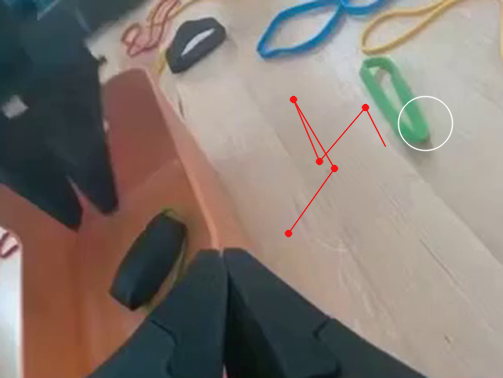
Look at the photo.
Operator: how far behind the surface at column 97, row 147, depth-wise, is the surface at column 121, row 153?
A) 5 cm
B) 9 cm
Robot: B
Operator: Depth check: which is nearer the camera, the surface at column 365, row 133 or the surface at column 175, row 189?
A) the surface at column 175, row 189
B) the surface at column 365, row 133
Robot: B
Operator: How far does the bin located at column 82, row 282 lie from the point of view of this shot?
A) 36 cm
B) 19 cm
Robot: A
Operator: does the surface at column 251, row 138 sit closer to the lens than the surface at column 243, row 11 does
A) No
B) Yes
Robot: B
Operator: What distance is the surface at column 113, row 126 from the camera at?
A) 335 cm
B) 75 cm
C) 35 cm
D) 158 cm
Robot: C
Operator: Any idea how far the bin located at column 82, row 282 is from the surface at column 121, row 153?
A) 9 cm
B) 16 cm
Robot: A
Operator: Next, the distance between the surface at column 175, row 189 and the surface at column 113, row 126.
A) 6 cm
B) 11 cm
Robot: A
